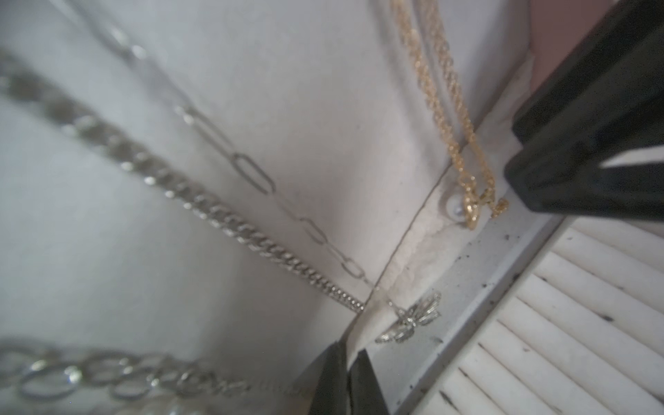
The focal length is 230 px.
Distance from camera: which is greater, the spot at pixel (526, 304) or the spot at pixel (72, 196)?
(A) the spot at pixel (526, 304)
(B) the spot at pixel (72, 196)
(A)
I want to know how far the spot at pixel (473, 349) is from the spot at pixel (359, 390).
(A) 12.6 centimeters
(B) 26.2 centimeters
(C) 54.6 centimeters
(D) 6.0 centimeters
(A)
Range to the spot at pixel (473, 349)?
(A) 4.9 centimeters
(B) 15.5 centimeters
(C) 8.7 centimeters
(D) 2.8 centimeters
(B)
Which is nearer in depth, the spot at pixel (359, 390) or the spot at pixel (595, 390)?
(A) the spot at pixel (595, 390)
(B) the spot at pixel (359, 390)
(B)
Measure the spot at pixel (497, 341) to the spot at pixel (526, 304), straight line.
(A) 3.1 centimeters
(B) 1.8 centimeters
(A)
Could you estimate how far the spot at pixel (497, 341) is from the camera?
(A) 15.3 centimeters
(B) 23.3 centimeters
(A)
